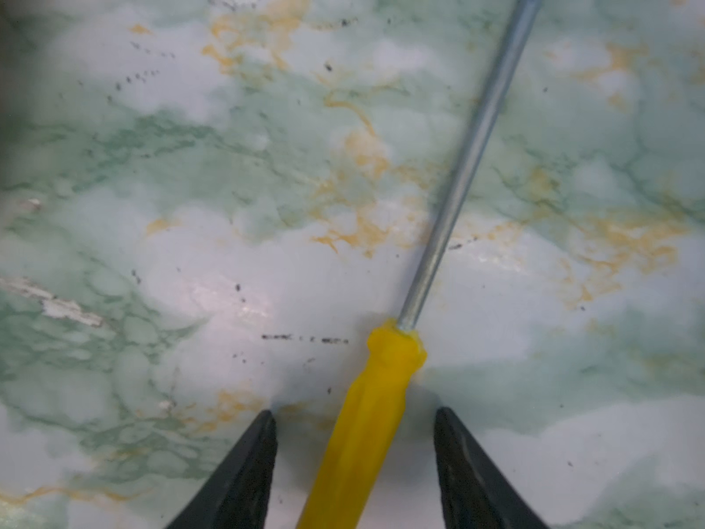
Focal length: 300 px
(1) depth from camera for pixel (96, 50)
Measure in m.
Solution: Maybe 0.079 m.
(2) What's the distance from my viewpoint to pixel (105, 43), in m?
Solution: Roughly 0.079 m from the viewpoint.
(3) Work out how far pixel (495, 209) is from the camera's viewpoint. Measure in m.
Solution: Maybe 0.086 m.
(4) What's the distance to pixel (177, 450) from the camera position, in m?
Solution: That's 0.098 m.
